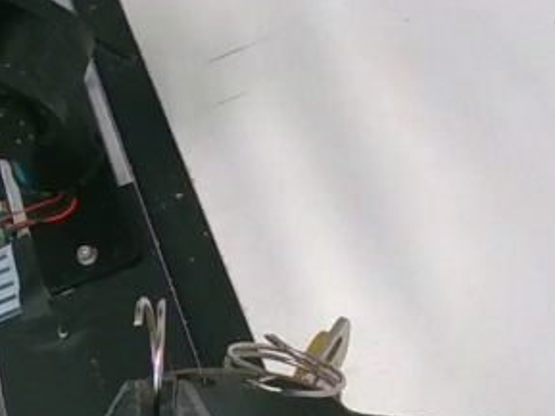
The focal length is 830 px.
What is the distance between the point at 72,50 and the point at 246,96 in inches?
5.72

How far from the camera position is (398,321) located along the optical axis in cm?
50.9

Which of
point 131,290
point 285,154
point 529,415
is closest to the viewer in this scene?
point 529,415

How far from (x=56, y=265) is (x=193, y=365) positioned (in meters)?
0.121

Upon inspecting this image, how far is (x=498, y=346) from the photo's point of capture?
0.494 meters

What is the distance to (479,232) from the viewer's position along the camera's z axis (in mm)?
533

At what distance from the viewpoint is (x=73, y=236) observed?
0.562 meters

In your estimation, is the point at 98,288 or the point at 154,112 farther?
the point at 154,112

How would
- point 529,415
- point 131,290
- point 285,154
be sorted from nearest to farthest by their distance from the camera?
1. point 529,415
2. point 131,290
3. point 285,154

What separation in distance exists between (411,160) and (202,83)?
0.546 feet

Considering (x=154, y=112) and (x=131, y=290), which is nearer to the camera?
(x=131, y=290)

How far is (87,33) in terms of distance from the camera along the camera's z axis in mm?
523

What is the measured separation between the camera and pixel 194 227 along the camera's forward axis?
563 millimetres

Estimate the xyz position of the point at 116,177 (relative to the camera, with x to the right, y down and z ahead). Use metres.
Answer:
(-0.117, -0.022, 0.592)

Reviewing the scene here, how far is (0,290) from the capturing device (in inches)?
21.72

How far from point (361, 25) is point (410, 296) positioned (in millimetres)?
220

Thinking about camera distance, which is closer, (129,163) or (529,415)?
(529,415)

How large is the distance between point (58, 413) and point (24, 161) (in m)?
0.173

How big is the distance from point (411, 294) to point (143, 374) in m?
0.172

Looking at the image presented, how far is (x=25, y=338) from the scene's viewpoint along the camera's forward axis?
530 mm

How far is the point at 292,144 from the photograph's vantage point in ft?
1.921

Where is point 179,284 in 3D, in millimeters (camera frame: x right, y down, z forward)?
(-66, 51, 541)

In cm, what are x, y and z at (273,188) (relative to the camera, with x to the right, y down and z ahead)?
(-0.5, -1.2, 56.9)
